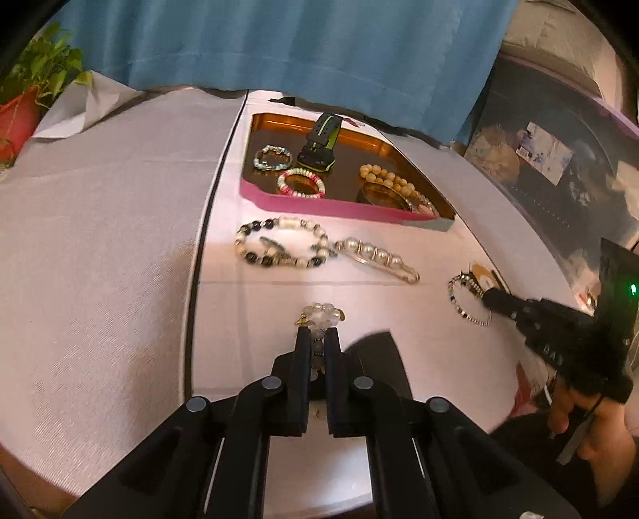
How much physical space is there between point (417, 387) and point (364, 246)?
11.2 cm

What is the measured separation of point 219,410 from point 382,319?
0.380 feet

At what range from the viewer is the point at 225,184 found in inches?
8.15

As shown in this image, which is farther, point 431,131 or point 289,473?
point 431,131

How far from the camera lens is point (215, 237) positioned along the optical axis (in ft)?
0.533

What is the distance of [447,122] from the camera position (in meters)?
0.526

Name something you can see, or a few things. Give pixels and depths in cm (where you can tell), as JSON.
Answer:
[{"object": "pearl charm bracelet", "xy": [321, 313]}, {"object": "black-green watch", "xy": [319, 144], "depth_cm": 23.9}, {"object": "black-and-white bead bracelet", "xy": [279, 248]}, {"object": "pearl pin", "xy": [378, 257], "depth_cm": 18.9}]

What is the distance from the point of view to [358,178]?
0.284m

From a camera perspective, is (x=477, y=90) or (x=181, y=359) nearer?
(x=181, y=359)

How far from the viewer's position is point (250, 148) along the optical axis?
0.267 meters

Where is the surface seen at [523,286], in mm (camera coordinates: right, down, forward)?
(282, 20, 249)

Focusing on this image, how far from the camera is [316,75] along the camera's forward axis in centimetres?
40.4

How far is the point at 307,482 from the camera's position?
8.2 centimetres

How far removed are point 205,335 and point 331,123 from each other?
23.8cm

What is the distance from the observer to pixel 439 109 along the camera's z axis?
1.651ft

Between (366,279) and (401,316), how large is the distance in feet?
0.120

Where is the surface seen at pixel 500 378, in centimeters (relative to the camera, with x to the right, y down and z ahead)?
(14.8, 8.7, 14.4)
